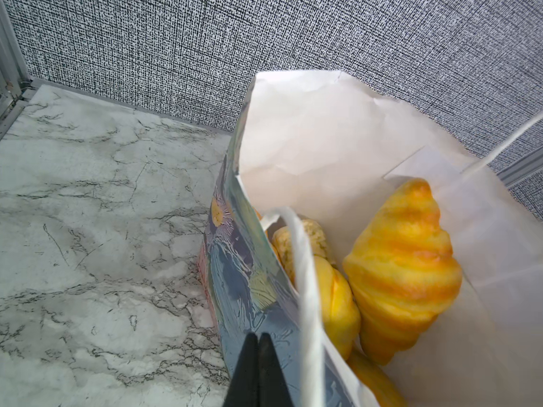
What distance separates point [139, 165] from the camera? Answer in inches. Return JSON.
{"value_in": 14.0}
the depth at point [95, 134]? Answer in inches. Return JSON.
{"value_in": 13.8}
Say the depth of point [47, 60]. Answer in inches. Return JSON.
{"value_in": 14.4}
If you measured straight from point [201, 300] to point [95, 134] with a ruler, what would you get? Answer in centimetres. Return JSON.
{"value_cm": 28.9}
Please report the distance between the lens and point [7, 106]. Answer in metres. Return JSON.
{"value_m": 0.328}
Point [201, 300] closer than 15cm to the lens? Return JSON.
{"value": false}
